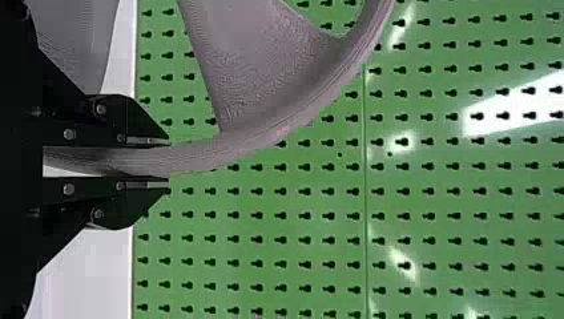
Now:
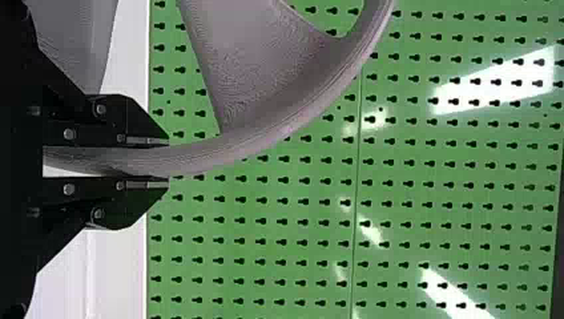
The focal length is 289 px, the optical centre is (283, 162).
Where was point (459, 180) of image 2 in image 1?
[491, 208]
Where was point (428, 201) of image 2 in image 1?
[453, 232]
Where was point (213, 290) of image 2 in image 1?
out of view
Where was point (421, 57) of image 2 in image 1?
[433, 68]
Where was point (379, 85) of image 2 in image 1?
[386, 103]
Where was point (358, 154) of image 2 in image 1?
[366, 184]
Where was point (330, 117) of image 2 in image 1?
[330, 142]
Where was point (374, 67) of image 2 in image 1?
[378, 83]
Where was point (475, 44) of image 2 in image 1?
[500, 47]
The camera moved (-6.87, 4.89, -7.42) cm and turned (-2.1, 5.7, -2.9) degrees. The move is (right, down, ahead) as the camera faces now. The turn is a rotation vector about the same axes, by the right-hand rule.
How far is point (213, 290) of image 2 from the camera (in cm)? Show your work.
Match in image 1: out of view, so can't triangulate
Depth by eye ≈ 69.1 cm
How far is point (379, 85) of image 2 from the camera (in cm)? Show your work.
Match in image 1: (386, 103)
Lens distortion: small
Without the rotation = (386, 103) rotated by (2.1, -5.7, 2.9) degrees = (358, 98)
Parallax in x = 358 − 379 = -21 px
Pixels from centre = 358 − 283 = 75 px
Depth = (focal length × move right − pixels from centre × move ahead) / parallax = (289 × (-6.87) − 75 × (-7.42)) / (-21) = (-1985.43 − (-556.5)) / (-21) = -1428.93 / (-21) = 68.0 cm
